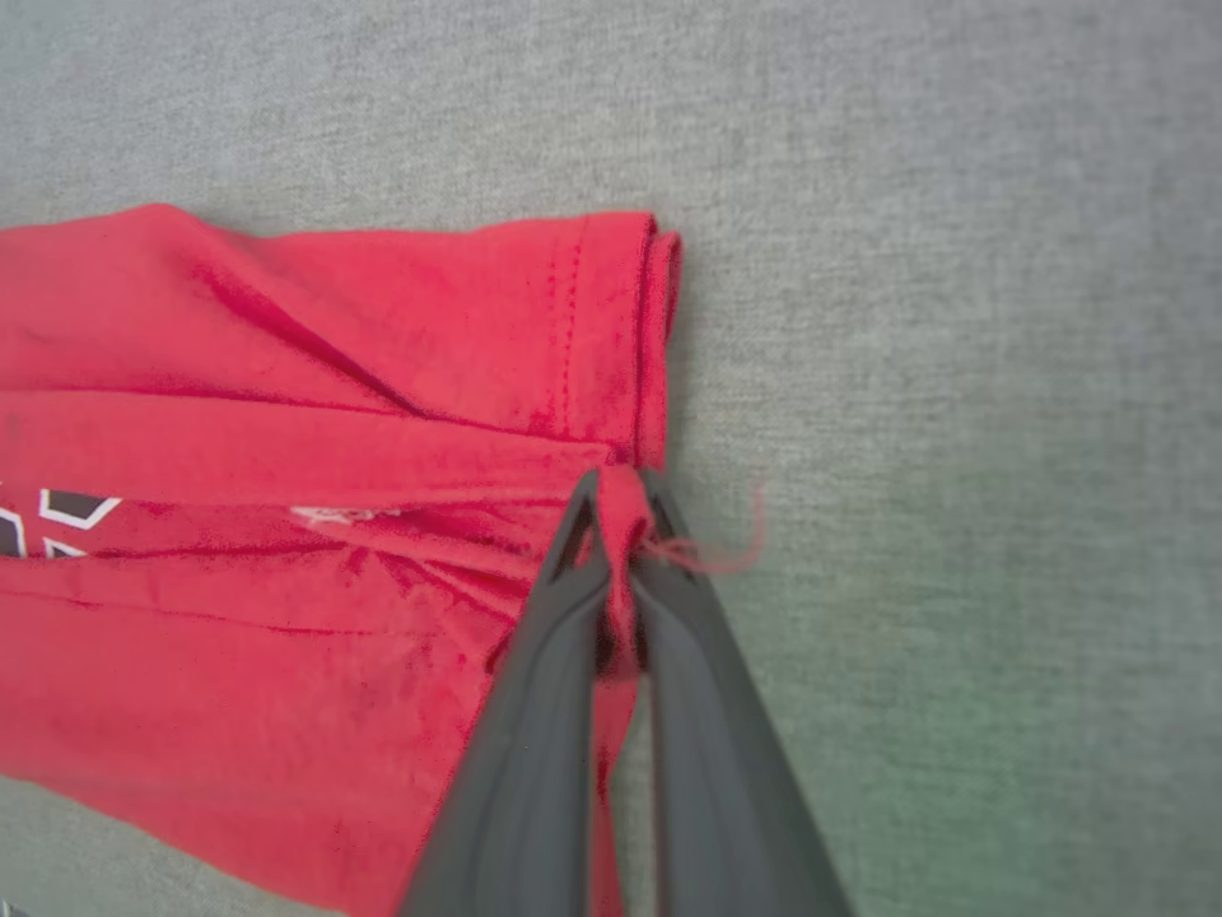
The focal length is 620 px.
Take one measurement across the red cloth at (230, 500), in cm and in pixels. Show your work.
True size ≈ 15.4 cm
Edges: (219, 866), (239, 236)
Apparent size = sqrt((239 - 219)^2 + (866 - 236)^2) = 630 px
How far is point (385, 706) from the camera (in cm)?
13.0
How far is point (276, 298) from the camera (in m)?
0.139
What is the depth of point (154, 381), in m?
0.152
